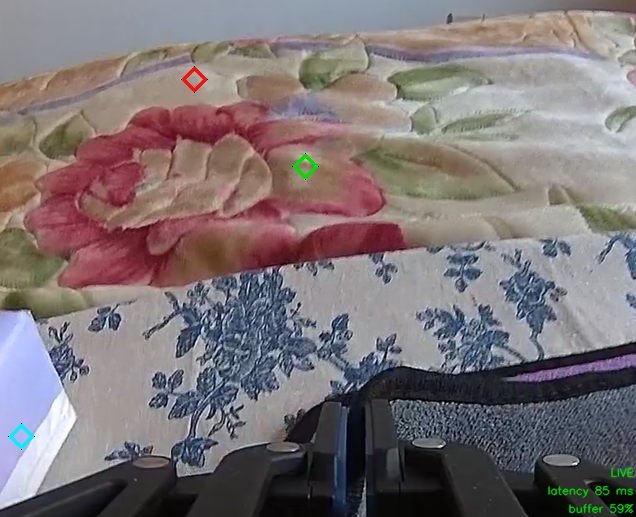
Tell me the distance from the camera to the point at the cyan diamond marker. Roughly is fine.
0.18 m.
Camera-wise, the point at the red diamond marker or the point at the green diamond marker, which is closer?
The point at the green diamond marker.
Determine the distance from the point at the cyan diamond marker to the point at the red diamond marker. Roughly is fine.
0.44 m.
